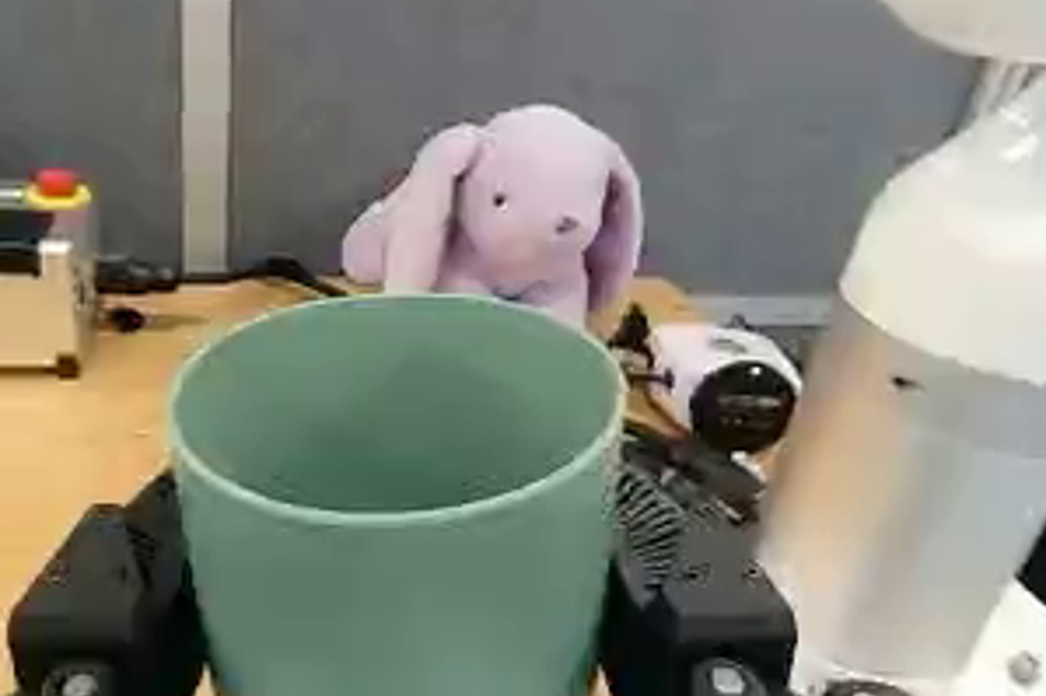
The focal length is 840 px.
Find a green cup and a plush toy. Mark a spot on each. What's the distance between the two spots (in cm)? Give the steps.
Green cup: pixel (397, 463), depth ≈ 17.2 cm
Plush toy: pixel (523, 208), depth ≈ 60.3 cm
Offset across the image ≈ 13.8 cm
Depth offset = 60.3 − 17.2 = 43.1 cm
Distance = √(offset across the image² + depth offset²) = √(13.8² + 43.1²) = 45.3 cm
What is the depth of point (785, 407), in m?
0.591
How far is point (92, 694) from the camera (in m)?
0.117
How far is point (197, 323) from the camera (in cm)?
70.0
